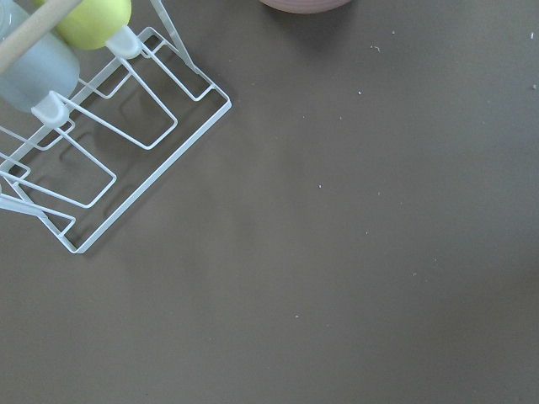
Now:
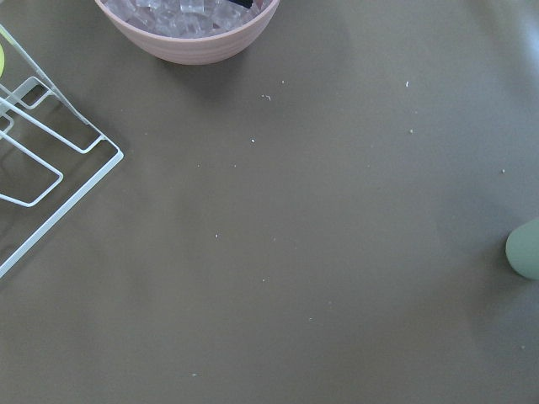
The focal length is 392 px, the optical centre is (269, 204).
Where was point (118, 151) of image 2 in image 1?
[227, 101]
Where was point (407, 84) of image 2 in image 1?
[531, 36]
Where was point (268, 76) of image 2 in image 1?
[378, 25]
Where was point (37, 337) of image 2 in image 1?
[153, 270]
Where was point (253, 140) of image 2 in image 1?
[359, 93]
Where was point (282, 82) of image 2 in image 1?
[393, 32]
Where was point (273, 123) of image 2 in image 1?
[381, 75]
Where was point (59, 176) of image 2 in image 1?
[174, 121]
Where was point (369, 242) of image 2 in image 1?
[479, 202]
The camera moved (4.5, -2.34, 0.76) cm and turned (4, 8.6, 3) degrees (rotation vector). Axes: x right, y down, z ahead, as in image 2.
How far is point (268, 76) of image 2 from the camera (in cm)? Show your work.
In image 1: (378, 25)
Lens distortion: small
Without the rotation = (378, 25) rotated by (-4, -8.6, -3) degrees = (306, 58)
Parallax in x = 306 - 268 = 38 px
Pixels from centre = 306 - 269 = 37 px
Depth = (focal length * move right - pixels from centre * move ahead) / parallax = (392 * 4.5 - 37 * 0.76) / 38 = (1764 - 28.12) / 38 = 1735.88 / 38 = 45.7 cm
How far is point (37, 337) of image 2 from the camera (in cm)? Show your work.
In image 1: (153, 270)
Lens distortion: small
Without the rotation = (153, 270) rotated by (-4, -8.6, -3) degrees = (88, 311)
Parallax in x = 88 - 37 = 51 px
Pixels from centre = 88 - 269 = -181 px
Depth = (focal length * move right - pixels from centre * move ahead) / parallax = (392 * 4.5 - (-181) * 0.76) / 51 = (1764 - (-137.56)) / 51 = 1901.56 / 51 = 37.3 cm
